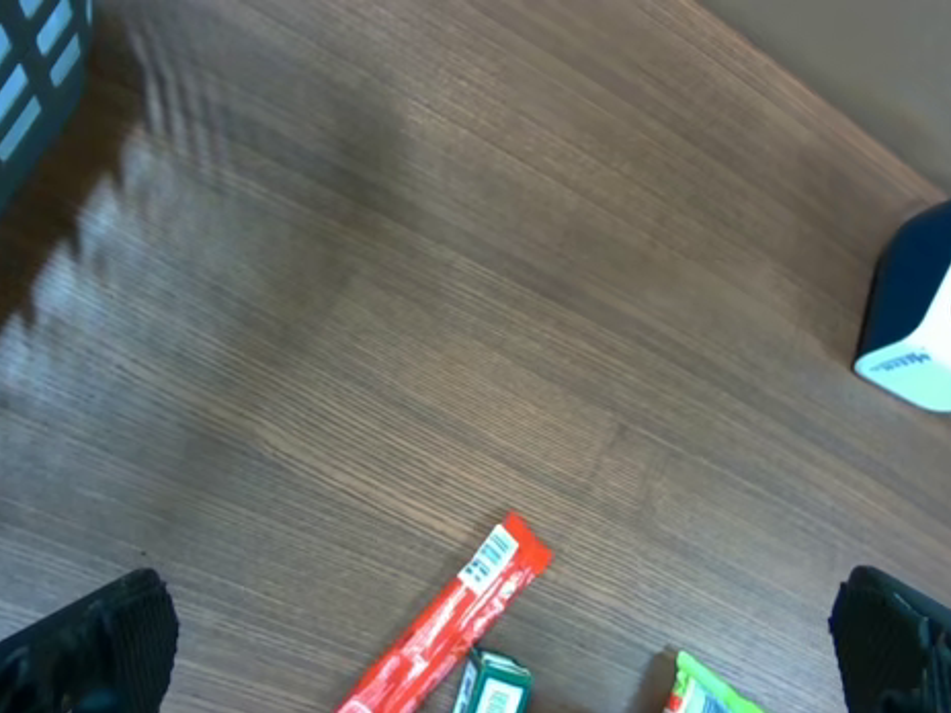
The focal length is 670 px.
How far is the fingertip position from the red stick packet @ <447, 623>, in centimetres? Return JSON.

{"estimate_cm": 24.0}

